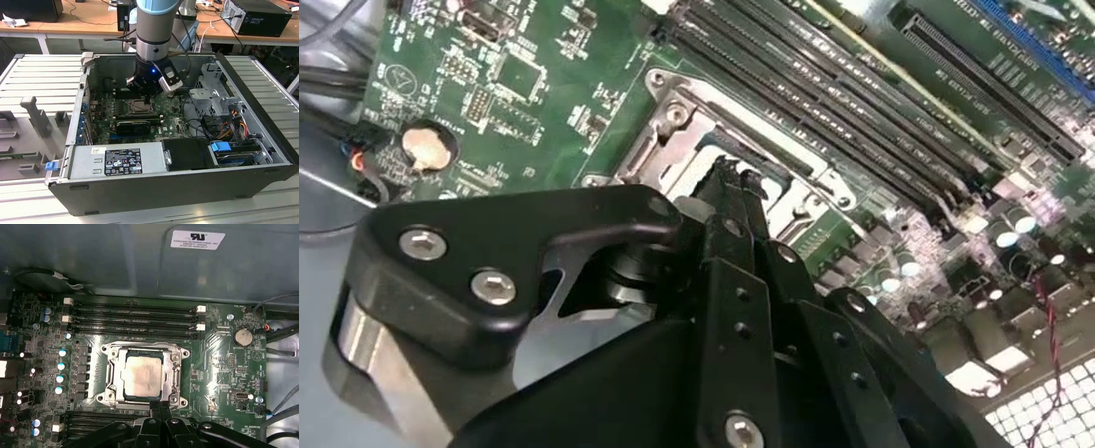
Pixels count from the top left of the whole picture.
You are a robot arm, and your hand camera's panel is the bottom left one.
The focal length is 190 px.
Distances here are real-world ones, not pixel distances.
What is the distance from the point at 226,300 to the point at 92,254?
0.155 metres

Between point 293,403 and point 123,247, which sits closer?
point 123,247

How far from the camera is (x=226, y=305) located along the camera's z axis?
22.1 centimetres

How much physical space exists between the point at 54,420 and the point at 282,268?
24.3 cm

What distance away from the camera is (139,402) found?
0.202 m

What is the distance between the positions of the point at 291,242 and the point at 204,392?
159mm

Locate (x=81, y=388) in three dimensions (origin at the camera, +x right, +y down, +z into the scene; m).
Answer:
(-0.074, 0.055, 0.203)

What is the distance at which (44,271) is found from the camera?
167 millimetres

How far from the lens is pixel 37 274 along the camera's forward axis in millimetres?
173

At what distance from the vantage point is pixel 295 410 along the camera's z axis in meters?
0.166

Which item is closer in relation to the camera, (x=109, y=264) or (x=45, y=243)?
(x=45, y=243)

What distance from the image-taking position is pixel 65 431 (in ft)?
0.636

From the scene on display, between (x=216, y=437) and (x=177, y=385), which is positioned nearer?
(x=216, y=437)

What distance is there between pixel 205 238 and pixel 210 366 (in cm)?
14.4

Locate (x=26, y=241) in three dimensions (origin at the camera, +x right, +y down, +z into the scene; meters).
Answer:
(-0.084, -0.067, 0.127)

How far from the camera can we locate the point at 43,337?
214 mm

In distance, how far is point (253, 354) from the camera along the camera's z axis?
21.6cm
